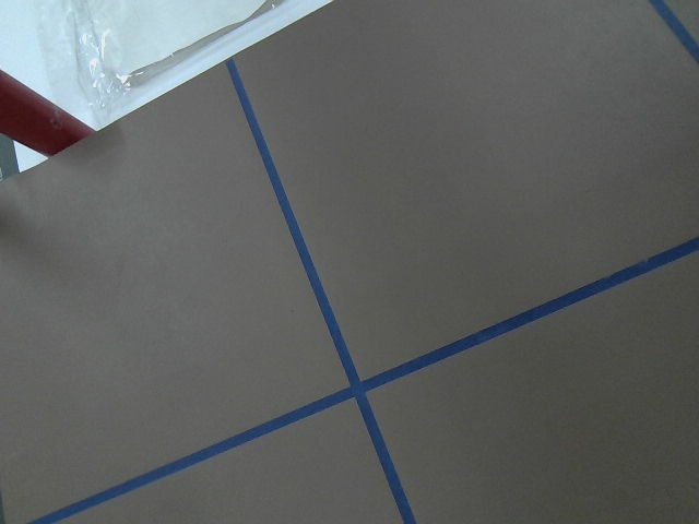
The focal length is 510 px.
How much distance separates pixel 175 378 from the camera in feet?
1.563

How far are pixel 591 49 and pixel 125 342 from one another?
1.665ft

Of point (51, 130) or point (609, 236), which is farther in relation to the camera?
point (51, 130)

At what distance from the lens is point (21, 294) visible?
539 mm

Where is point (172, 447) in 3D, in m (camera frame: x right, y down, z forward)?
(-0.163, 0.166, 0.464)

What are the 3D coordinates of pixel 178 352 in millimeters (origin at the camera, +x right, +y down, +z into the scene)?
(-162, 82, 481)

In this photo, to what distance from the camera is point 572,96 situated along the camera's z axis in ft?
1.434

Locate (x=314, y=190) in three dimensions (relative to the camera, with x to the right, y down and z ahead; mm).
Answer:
(-34, -70, 480)

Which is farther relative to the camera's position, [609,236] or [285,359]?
[285,359]

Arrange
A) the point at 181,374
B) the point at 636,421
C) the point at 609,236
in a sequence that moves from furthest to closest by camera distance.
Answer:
the point at 181,374
the point at 609,236
the point at 636,421

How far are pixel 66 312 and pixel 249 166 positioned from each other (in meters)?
0.242

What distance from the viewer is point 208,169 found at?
0.514 metres

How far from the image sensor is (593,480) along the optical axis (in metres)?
0.378

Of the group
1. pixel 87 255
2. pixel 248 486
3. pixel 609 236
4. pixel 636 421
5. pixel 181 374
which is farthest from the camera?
pixel 87 255

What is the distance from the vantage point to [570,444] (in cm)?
38.6

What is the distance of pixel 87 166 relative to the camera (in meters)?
0.551

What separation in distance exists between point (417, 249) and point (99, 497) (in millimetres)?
372

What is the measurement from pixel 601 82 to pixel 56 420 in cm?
59.5

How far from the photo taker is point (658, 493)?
0.366m

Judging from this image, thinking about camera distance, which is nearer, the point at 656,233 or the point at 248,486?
the point at 656,233

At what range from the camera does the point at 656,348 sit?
0.384 meters

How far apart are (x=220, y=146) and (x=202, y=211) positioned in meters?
0.069

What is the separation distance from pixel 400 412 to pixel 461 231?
16.1cm
